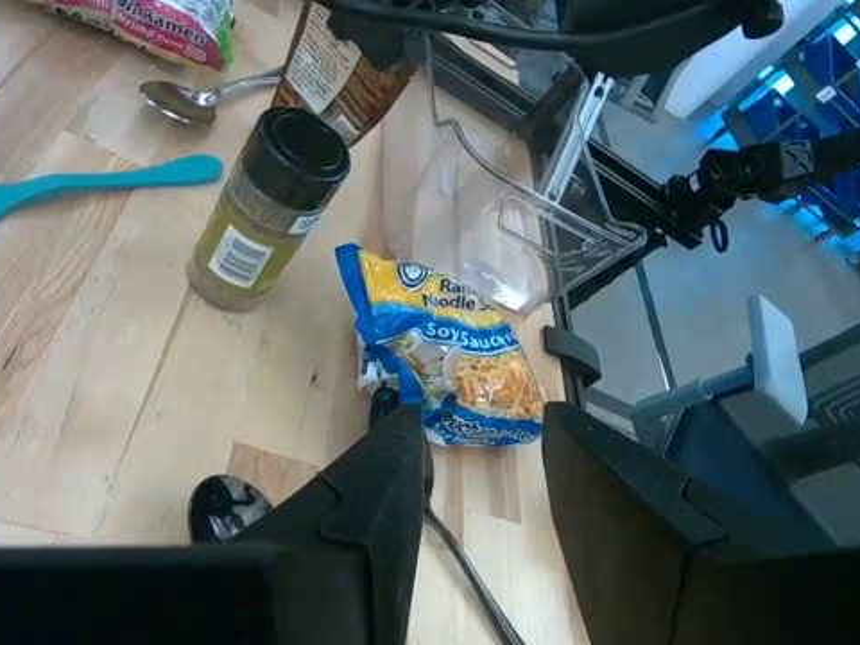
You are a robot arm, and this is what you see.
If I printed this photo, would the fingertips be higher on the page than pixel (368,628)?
yes
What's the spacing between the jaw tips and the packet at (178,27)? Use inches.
14.6
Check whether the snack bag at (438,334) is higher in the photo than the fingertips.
yes
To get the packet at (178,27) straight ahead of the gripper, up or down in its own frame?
up
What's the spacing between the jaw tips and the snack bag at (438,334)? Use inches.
8.9
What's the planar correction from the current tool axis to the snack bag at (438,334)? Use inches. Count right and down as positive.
-0.5, 2.4
